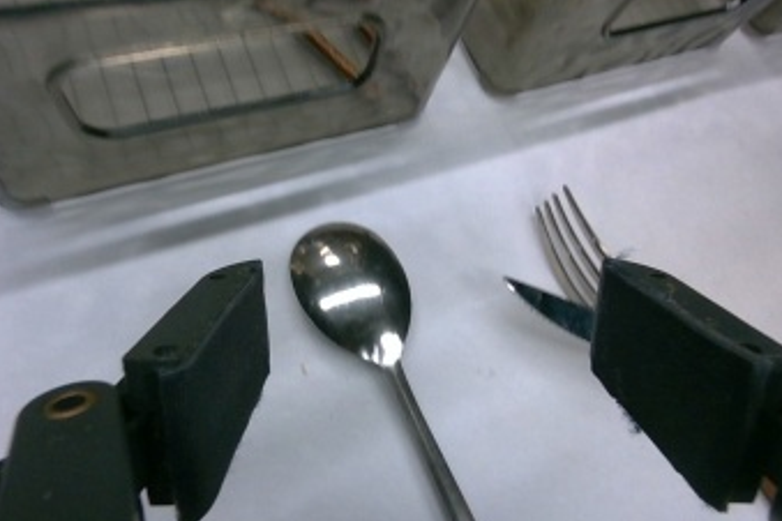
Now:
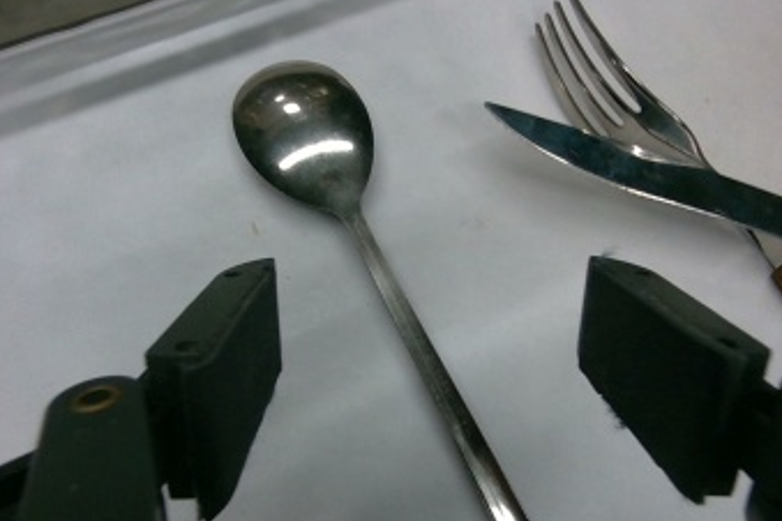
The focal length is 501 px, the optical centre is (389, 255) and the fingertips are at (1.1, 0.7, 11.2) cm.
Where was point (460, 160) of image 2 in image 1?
[475, 316]
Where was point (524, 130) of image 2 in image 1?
[534, 302]
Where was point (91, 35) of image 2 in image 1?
[168, 186]
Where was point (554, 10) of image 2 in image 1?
[552, 200]
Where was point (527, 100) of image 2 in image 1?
[529, 268]
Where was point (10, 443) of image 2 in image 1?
out of view
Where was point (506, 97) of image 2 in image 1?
[513, 266]
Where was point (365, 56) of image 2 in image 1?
[400, 222]
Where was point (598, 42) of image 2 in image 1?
[583, 225]
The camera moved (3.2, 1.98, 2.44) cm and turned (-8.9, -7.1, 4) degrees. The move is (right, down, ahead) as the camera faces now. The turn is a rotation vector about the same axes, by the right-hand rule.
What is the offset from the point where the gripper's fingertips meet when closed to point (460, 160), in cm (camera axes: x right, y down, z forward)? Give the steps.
In image 1: (475, 316)
Lens distortion: small
Without the rotation = (475, 316) rotated by (8.9, 7.1, -4) degrees = (541, 230)
Disparity in x = 541 - 460 = 81 px
Pixels from centre = 541 - 389 = 152 px
Depth = (focal length × move right - pixels from centre × move ahead) / disparity = (501 × 3.2 - 152 × 2.44) / 81 = (1603.2 - 370.88) / 81 = 1232.32 / 81 = 15.2 cm
Right of the camera = (x - centre x) × depth / focal length = (460 - 389) × 15.2 / 501 = 2.2 cm
Down from the camera = (y - centre y) × depth / focal length = (160 - 255) × 15.2 / 501 = -2.9 cm
Offset = (right, down, depth) - fingertips = (2.2, -2.9, 15.2) - (1.1, 0.7, 11.2) = (1.1, -3.6, 4.0) cm
Would closing now pinch that exact spot? no
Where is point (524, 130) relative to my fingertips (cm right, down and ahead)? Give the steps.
In image 1: (534, 302)
Lens distortion: small
Without the rotation = (534, 302) rotated by (8.9, 7.1, -4) degrees = (604, 211)
Disparity in y = 211 - 130 = 81 px
Pixels from centre = 211 - 255 = -44 px
Depth = (focal length × move down - pixels from centre × move ahead) / disparity = (501 × 1.98 - (-44) × 2.44) / 81 = (991.98 - (-107.36)) / 81 = 1099.34 / 81 = 13.6 cm
Right of the camera = (x - centre x) × depth / focal length = (524 - 389) × 13.6 / 501 = 3.7 cm
Down from the camera = (y - centre y) × depth / focal length = (130 - 255) × 13.6 / 501 = -3.4 cm
Offset = (right, down, depth) - fingertips = (3.7, -3.4, 13.6) - (1.1, 0.7, 11.2) = (2.6, -4.1, 2.4) cm
Would closing now pinch that exact spot? no
